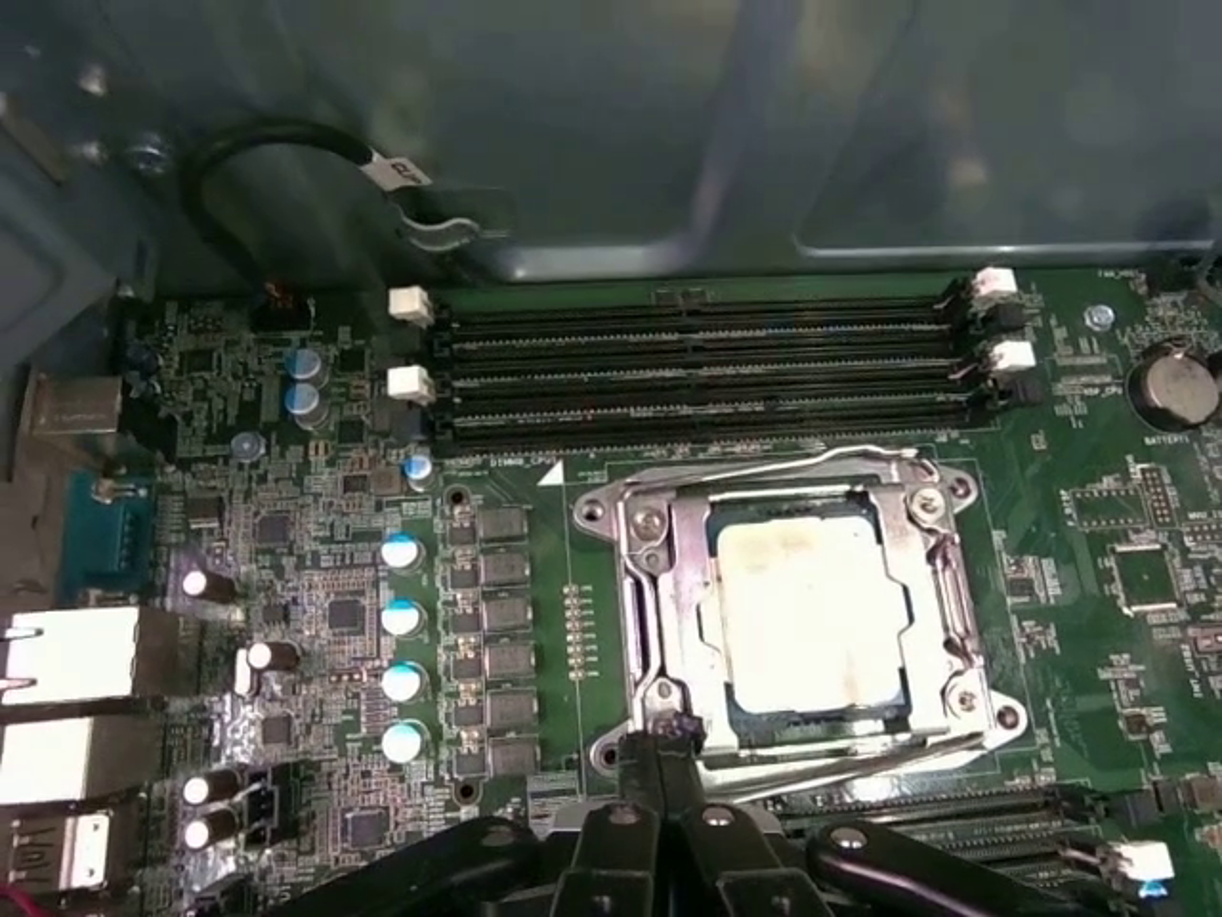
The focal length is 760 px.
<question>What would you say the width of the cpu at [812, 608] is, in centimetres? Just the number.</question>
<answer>4.5</answer>
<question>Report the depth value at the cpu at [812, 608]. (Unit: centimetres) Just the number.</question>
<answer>17.6</answer>
